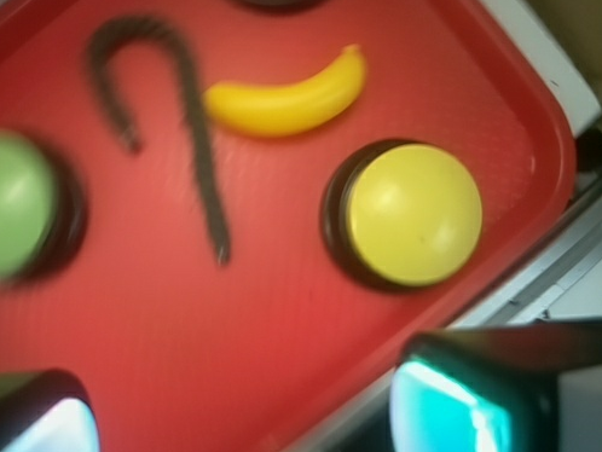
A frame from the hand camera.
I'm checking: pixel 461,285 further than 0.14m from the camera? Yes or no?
yes
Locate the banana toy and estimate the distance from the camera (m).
288,96, 0.224m
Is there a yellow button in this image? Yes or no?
yes
